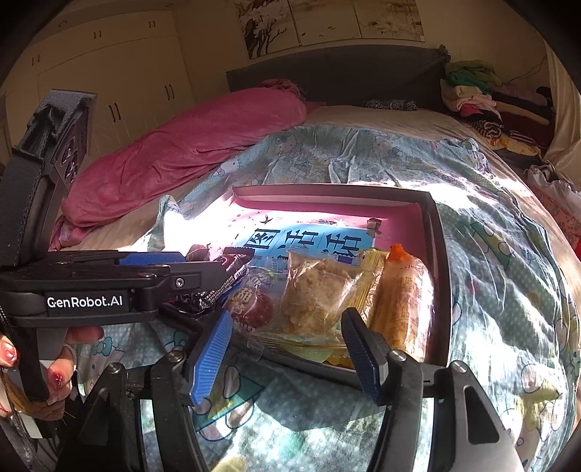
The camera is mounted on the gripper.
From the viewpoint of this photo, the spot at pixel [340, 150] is 48.9 centimetres away.
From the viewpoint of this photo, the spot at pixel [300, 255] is 15.1 centimetres away.
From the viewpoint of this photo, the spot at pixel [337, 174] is 38.6 centimetres away.
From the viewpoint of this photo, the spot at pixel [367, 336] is 8.6 centimetres away.
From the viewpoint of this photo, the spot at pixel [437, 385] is 6.0 centimetres away.
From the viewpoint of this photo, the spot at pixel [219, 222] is 32.6 centimetres away.
